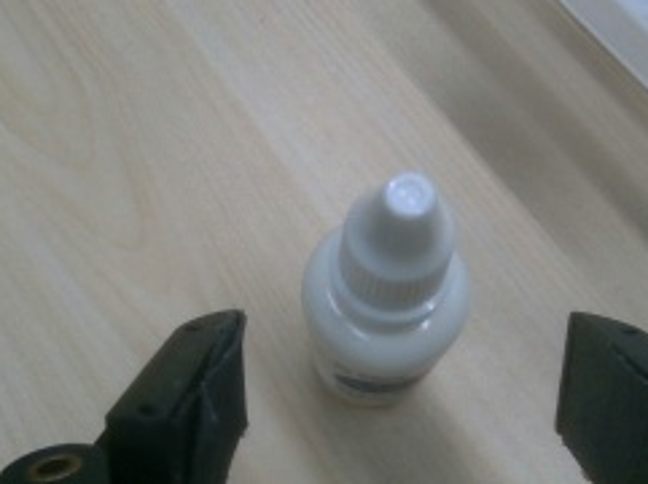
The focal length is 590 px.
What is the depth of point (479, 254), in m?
0.16
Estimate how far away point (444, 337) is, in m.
0.10
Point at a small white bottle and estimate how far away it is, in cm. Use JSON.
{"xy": [385, 278], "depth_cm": 8.7}
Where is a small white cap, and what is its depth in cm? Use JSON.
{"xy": [399, 235], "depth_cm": 8.0}
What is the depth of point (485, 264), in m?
0.16
